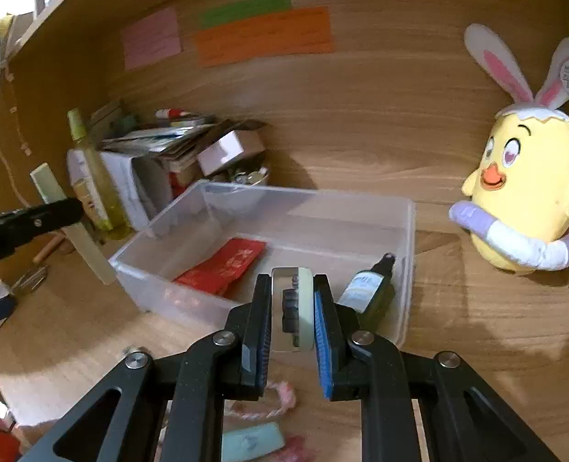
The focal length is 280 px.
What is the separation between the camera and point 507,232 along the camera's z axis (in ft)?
0.62

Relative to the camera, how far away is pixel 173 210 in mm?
308

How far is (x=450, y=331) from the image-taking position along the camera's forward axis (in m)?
0.21

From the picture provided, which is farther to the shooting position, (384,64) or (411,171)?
(411,171)

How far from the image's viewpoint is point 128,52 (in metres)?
0.39

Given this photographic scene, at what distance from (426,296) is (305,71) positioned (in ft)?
1.02

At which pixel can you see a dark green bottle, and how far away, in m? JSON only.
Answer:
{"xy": [371, 293], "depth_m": 0.216}

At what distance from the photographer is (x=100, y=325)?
26.8cm

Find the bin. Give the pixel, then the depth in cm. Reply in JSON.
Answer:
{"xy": [408, 231], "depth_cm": 22.4}

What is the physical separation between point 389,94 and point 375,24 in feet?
0.31

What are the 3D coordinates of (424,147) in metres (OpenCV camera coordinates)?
(0.187, -0.110, 0.333)

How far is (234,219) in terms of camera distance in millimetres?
364

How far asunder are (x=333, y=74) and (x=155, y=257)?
0.31m

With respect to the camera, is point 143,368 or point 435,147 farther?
point 435,147

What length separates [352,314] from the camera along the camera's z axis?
0.10m

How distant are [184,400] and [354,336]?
52 millimetres

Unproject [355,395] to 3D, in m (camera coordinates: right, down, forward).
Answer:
(0.020, 0.046, 0.068)

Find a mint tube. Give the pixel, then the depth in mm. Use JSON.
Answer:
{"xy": [252, 442], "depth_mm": 153}

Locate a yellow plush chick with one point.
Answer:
[532,195]

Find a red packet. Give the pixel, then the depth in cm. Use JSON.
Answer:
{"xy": [225, 265], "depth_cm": 31.3}

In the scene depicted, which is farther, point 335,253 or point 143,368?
point 335,253

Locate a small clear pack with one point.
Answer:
(294,309)

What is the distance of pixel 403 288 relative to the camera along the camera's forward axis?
179 mm
